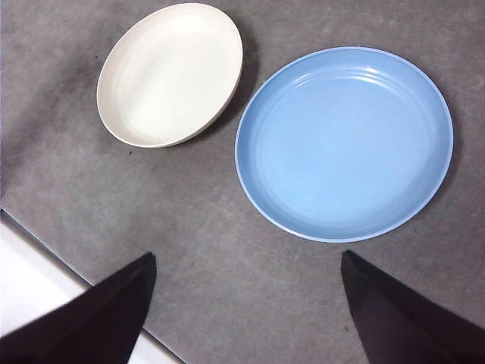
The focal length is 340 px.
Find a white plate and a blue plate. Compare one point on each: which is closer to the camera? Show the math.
White plate: pixel (169, 77), depth ≈ 44.1 cm
Blue plate: pixel (344, 139), depth ≈ 34.6 cm
Comparison: 34.6 < 44.1
Closer: blue plate
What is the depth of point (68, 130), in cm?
48.0
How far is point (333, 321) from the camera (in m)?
0.301
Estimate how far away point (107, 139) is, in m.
0.453
